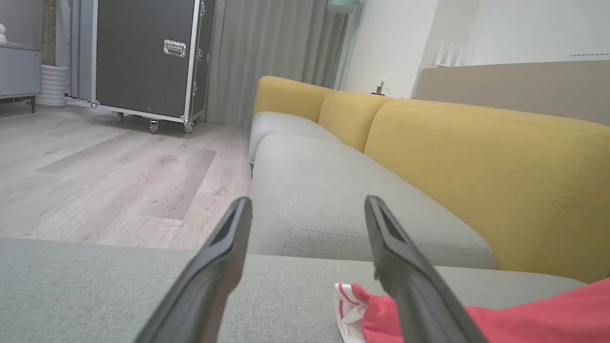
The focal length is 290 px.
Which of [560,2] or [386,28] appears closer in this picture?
[560,2]

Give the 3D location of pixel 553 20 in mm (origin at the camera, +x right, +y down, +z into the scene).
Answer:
(1143, -699, 1297)

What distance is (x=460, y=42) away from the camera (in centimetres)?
182.2

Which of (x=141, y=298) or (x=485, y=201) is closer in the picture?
(x=141, y=298)

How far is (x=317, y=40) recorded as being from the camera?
11.505ft

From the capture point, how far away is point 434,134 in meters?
1.094

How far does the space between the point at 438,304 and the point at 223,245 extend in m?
0.056

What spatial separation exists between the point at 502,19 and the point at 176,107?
2.292 meters

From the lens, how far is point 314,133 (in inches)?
72.49

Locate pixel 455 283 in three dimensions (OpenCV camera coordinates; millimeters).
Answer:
(219, 163, 408)

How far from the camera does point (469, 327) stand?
0.189ft

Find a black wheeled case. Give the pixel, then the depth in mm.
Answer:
[146,41], 2179 mm

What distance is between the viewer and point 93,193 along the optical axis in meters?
1.206

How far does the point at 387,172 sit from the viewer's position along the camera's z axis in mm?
1141

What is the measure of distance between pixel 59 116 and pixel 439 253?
286.6 centimetres

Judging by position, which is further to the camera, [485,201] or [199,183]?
[199,183]

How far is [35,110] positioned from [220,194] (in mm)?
1963

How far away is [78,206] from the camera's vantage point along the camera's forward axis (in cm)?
108.4
